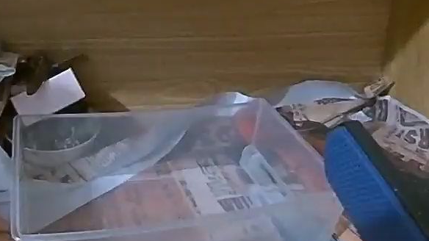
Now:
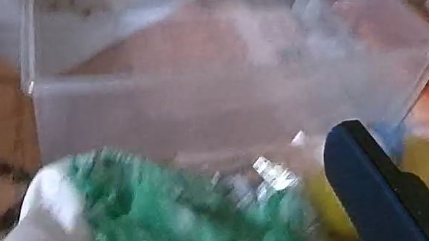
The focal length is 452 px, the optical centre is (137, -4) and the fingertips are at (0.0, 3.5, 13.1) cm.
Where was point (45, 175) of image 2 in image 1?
out of view
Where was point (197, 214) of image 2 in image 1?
out of view
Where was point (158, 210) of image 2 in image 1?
out of view
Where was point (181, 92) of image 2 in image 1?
[139, 237]
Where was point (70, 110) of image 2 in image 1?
out of view
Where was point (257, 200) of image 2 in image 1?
out of view
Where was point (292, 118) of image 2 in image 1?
out of view
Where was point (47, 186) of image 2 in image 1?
out of view
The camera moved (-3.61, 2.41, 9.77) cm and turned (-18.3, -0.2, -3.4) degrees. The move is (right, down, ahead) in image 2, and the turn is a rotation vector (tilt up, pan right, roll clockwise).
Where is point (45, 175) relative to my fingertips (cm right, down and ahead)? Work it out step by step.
Match in image 1: out of view, so can't triangulate
Depth ≈ 19.4 cm
Right of the camera ≈ -4.3 cm
Down from the camera ≈ 8.3 cm
Offset = (right, down, depth) − fingertips = (-4.3, 8.3, 19.4) − (0.0, 3.5, 13.1) = (-4.3, 4.8, 6.3) cm
If I closed now, would that point be between the fingertips? no
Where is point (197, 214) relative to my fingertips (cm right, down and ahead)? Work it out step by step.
Match in image 1: out of view, so can't triangulate
Depth ≈ 15.3 cm
Right of the camera ≈ 2.2 cm
Down from the camera ≈ 8.1 cm
Offset = (right, down, depth) − fingertips = (2.2, 8.1, 15.3) − (0.0, 3.5, 13.1) = (2.2, 4.6, 2.2) cm
If I closed now, would that point be between the fingertips? no
